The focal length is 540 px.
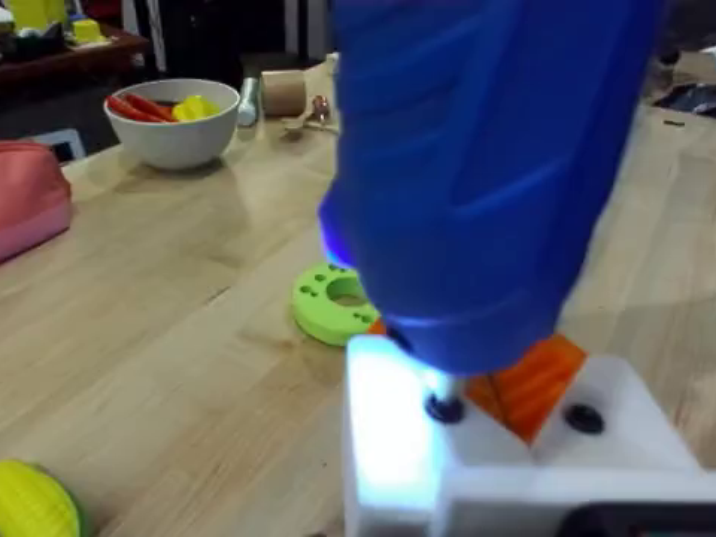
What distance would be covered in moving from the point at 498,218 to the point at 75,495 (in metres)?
0.31

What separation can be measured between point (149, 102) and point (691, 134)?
28.29 inches

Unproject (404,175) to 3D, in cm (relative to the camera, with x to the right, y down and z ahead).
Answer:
(0.8, -1.7, 10.0)

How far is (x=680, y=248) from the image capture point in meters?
0.54

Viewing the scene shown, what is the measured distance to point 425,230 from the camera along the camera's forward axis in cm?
10.2

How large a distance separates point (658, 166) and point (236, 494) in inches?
24.96

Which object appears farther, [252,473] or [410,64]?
[252,473]

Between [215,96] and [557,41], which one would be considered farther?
[215,96]

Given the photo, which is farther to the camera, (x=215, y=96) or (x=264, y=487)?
(x=215, y=96)

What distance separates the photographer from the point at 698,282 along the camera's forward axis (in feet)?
1.63

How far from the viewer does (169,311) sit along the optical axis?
430 millimetres

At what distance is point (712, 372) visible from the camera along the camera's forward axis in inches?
16.09

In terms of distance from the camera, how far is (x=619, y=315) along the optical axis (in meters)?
0.45

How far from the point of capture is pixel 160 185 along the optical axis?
0.60 m

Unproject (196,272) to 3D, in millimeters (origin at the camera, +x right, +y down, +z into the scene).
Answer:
(-144, 3, 475)

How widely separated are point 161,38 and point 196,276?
2715mm

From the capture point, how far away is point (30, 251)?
0.49m

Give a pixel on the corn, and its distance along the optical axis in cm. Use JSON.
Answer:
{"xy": [32, 500], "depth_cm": 26.4}
